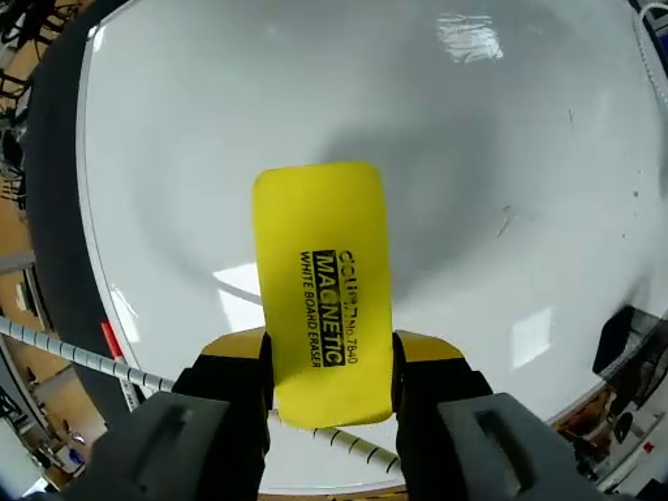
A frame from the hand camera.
1. Would you mind estimating how wide the yellow eraser is?
I'd estimate 0.047m.
